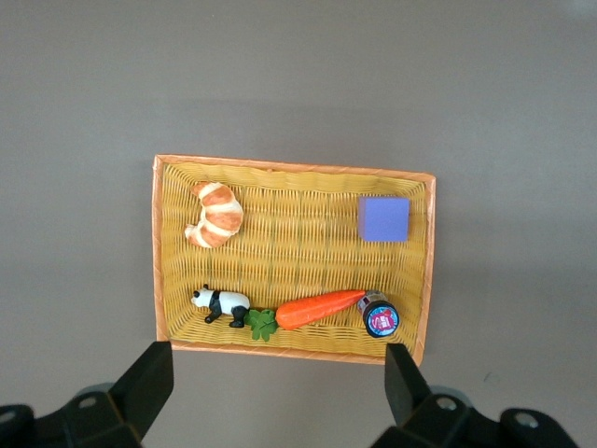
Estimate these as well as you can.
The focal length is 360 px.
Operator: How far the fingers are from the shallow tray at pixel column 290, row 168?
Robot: 37.0 centimeters
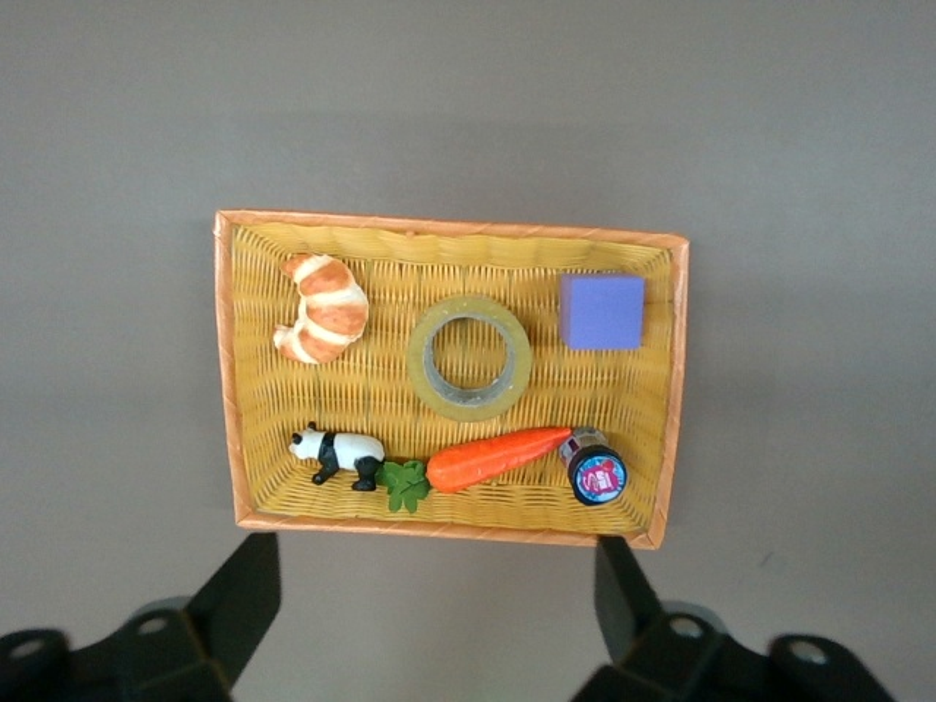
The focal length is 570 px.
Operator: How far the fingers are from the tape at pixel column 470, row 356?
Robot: 39.2 centimeters
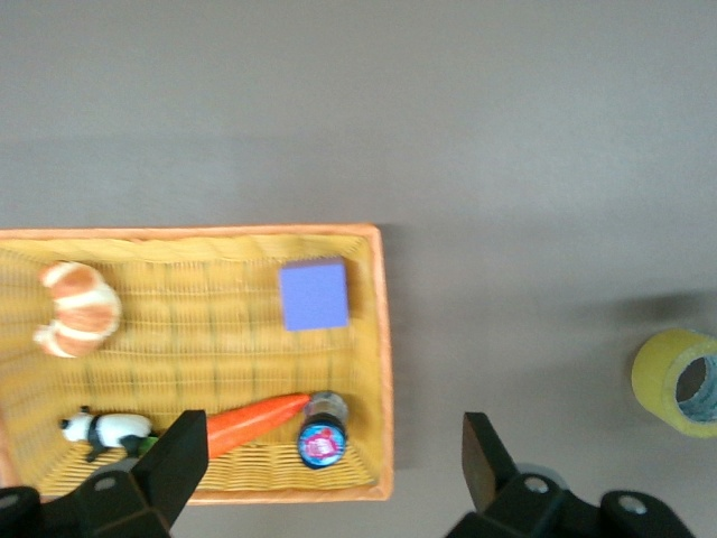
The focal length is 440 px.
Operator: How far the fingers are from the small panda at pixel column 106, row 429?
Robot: 40.6 centimeters
